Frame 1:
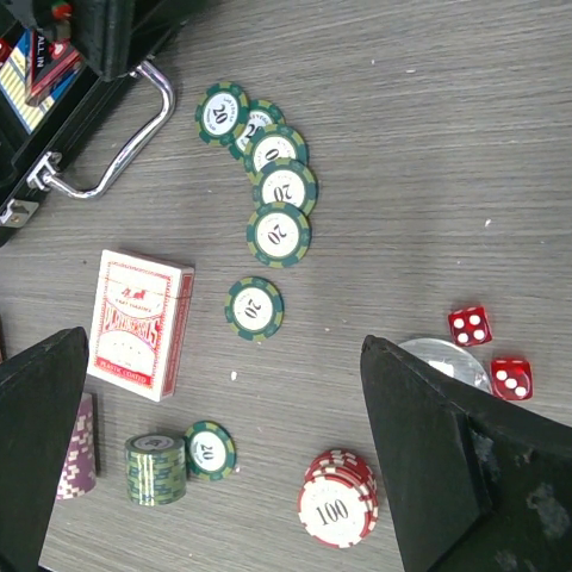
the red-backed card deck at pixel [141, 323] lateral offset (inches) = 2.2 to the left
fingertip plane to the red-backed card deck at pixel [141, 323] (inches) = 4.7
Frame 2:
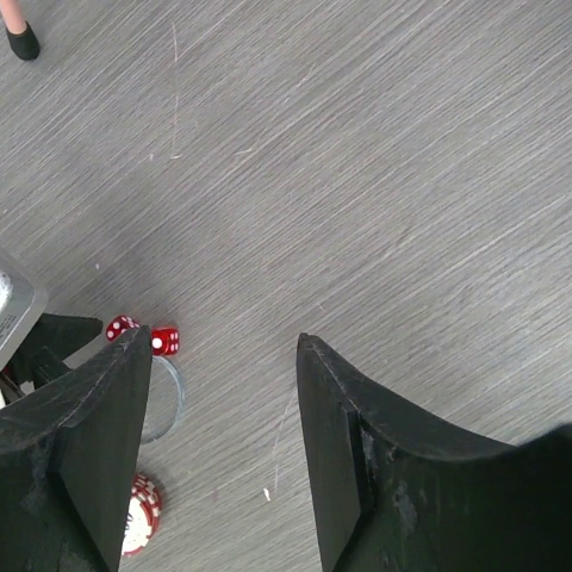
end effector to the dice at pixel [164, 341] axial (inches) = 4.1
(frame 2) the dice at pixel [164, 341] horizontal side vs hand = left
